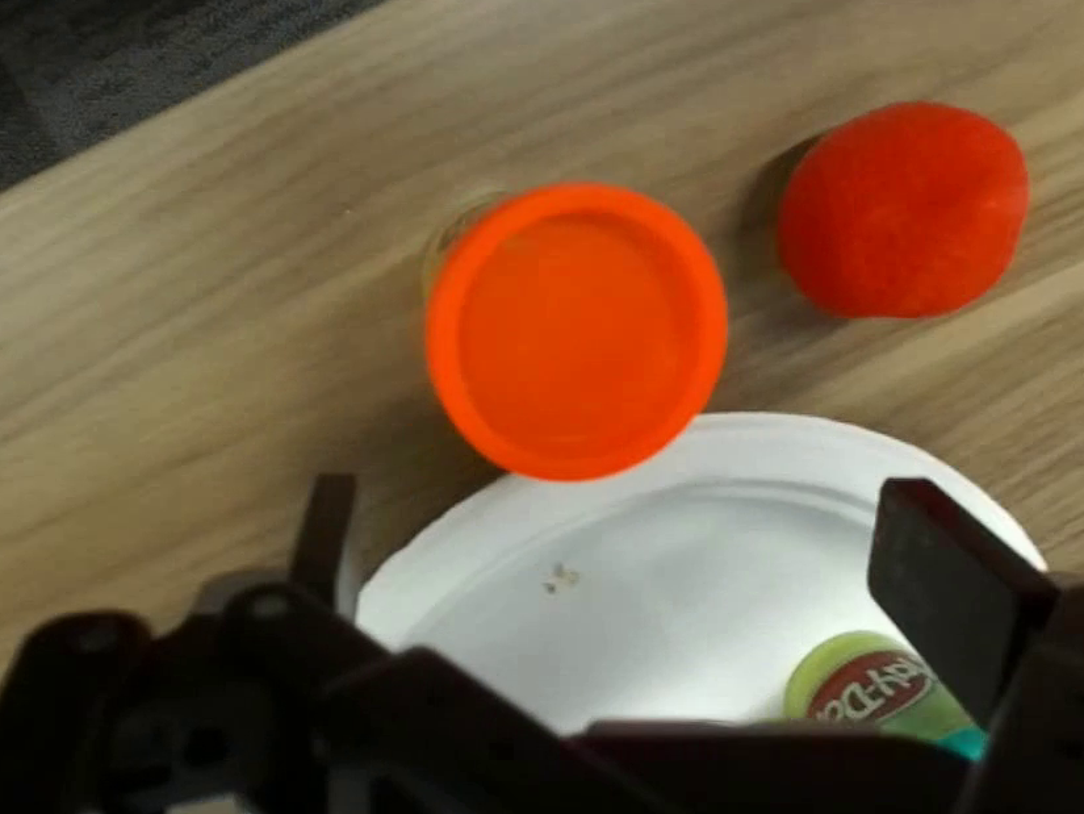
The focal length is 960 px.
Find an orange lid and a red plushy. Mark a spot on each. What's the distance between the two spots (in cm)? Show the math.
Orange lid: at (576, 303), depth ≈ 16.1 cm
Red plushy: at (903, 208), depth ≈ 17.7 cm
Offset across the image ≈ 6.5 cm
Depth offset = 17.7 - 16.1 = 1.6 cm
Distance = √(offset across the image² + depth offset²) = √(6.5² + 1.6²) = 6.7 cm
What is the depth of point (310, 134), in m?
0.196
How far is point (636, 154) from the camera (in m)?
0.208
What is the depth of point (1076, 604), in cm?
11.6
